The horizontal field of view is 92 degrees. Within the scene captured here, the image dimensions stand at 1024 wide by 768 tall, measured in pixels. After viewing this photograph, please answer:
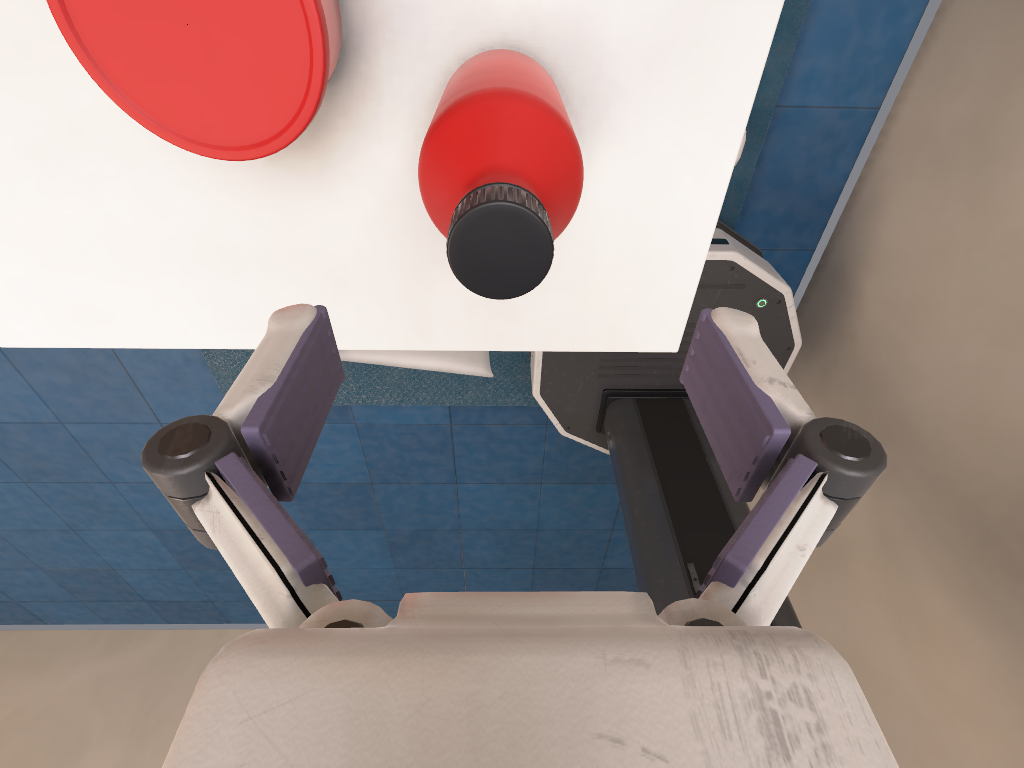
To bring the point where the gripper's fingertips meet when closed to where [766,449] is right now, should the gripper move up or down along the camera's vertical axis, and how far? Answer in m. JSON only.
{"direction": "down", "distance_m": 0.025}

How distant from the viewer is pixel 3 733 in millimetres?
2173

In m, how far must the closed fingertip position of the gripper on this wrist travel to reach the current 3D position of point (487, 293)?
0.05

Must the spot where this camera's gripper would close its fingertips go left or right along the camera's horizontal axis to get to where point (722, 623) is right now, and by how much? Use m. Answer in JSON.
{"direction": "right", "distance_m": 0.028}

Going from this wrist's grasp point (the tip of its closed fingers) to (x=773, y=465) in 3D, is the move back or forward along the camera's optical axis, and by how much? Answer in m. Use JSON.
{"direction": "back", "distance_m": 0.027}

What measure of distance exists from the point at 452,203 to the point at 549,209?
40 millimetres

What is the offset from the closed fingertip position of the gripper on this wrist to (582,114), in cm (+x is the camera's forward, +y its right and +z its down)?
(17.0, 4.3, -15.6)

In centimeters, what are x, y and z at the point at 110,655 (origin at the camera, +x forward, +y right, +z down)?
(241.7, -196.6, 133.0)

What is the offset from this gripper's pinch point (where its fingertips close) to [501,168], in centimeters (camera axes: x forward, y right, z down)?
(5.4, -0.5, -7.1)

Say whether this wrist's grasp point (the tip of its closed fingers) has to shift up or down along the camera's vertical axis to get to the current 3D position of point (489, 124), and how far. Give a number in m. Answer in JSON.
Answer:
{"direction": "up", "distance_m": 0.091}

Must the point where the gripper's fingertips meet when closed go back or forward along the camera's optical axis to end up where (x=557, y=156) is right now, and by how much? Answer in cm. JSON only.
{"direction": "forward", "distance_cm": 6.7}

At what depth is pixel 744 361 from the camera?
0.365 ft

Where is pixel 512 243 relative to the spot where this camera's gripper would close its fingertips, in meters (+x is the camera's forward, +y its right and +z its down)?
(0.034, 0.000, -0.037)

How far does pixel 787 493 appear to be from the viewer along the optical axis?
85 millimetres

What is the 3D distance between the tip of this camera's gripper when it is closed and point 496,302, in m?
0.27

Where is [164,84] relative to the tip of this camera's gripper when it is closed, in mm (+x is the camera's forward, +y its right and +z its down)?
(94, -162, -128)

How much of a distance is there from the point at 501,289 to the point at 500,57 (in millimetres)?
154

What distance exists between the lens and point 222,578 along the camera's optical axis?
2176mm

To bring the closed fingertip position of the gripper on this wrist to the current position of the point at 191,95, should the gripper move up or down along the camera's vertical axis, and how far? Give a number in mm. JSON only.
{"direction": "up", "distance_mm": 125}

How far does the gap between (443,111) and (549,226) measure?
79 mm
